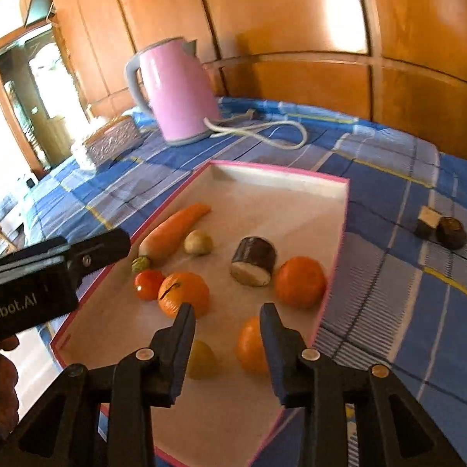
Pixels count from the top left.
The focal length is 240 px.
> To end up at the orange at x=300, y=280, should the small tan round fruit at x=198, y=243 be nudged left or right?
Right
> I'm curious, is the small tan round fruit at x=198, y=243 narrower than 0.01m?
Nope
